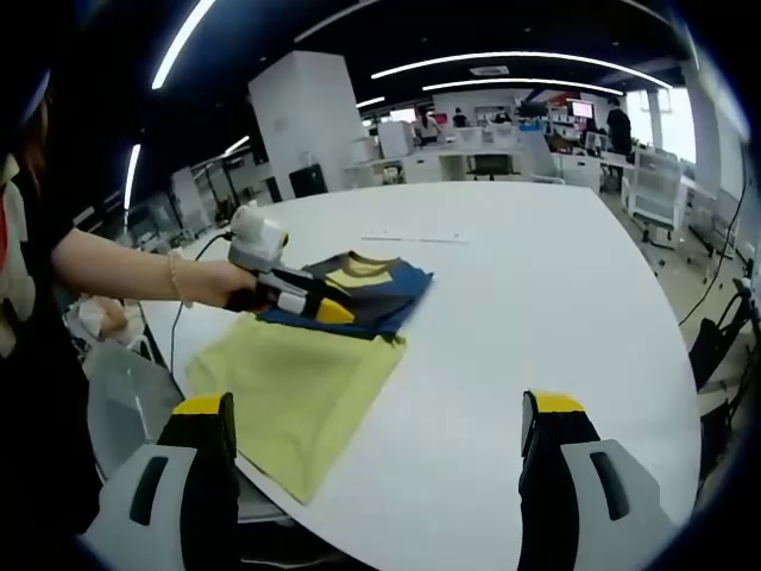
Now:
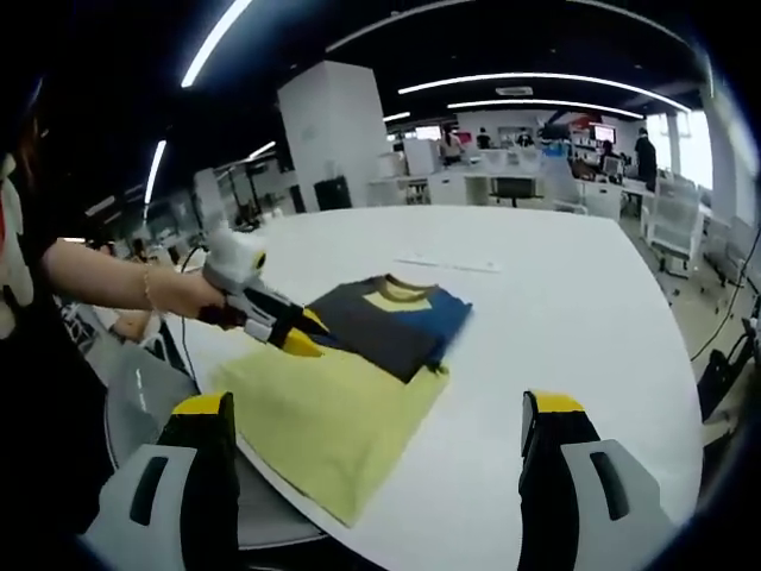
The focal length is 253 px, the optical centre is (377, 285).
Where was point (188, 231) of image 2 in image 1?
[168, 232]
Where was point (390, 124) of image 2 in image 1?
[364, 110]
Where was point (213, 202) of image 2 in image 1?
[192, 202]
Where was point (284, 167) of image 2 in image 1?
[259, 159]
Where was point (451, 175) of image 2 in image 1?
[425, 155]
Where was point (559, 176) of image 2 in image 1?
[536, 151]
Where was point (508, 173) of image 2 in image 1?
[483, 149]
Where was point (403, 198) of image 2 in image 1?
[379, 181]
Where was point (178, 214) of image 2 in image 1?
[158, 217]
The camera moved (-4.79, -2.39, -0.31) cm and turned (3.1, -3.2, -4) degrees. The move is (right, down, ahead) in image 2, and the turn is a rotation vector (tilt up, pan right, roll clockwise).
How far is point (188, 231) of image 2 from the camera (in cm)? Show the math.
In image 1: (168, 232)
Lens distortion: too large to triangulate
Depth ≈ 430.9 cm
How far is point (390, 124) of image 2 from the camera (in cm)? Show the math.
In image 1: (364, 110)
Lens distortion: too large to triangulate
Depth ≈ 518.0 cm
